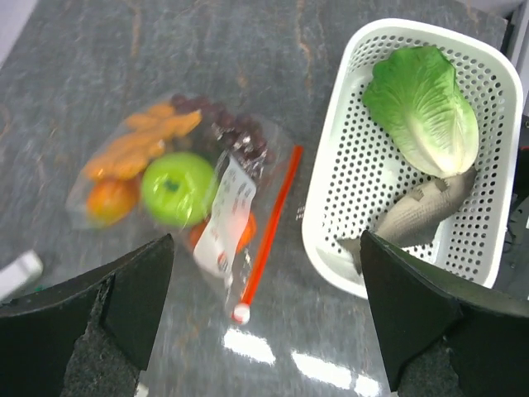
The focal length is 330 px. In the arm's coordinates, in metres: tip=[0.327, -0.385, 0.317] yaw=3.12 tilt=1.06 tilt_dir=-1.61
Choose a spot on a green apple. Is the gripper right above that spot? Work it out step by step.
Green apple: at (178, 182)
Going straight down, the gripper lands at: (263, 251)
Error right in the picture ≈ -0.081 m
Error up in the picture ≈ 0.064 m
Picture right, in the arm's axes = (cos(yaw), sin(yaw)) = (cos(3.12), sin(3.12)) = (-1.000, 0.022)
Picture up, in the arm's axes = (-sin(yaw), cos(yaw)) = (-0.022, -1.000)
Move = error right · picture right + error up · picture up = -0.081 · (-1.000, 0.022) + 0.064 · (-0.022, -1.000) = (0.080, -0.066) m
New position = tip + move = (0.327, -0.385) + (0.080, -0.066) = (0.407, -0.451) m
Distance to move = √(0.080² + (-0.066)²) = 0.104 m
Lined up (within 0.02 m)? 0.104 ≥ 0.02, so no
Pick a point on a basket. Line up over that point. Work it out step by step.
Basket: at (360, 174)
Going straight down, the gripper lands at: (263, 251)
Error right in the picture ≈ 0.143 m
Error up in the picture ≈ 0.113 m
Picture right, in the arm's axes = (cos(yaw), sin(yaw)) = (cos(3.12), sin(3.12)) = (-1.000, 0.022)
Picture up, in the arm's axes = (-sin(yaw), cos(yaw)) = (-0.022, -1.000)
Move = error right · picture right + error up · picture up = 0.143 · (-1.000, 0.022) + 0.113 · (-0.022, -1.000) = (-0.145, -0.110) m
New position = tip + move = (0.327, -0.385) + (-0.145, -0.110) = (0.182, -0.495) m
Distance to move = √((-0.145)² + (-0.110)²) = 0.182 m
Lined up before the move (within 0.02 m)? 0.182 ≥ 0.02, so no
